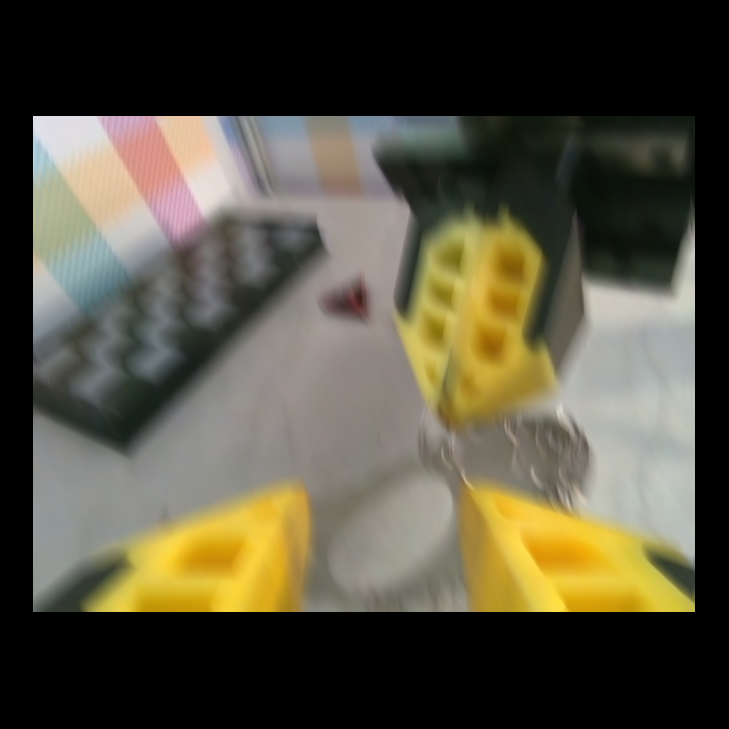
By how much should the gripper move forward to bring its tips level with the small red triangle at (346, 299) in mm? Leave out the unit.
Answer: 413
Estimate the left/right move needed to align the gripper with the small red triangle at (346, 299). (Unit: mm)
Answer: left by 39
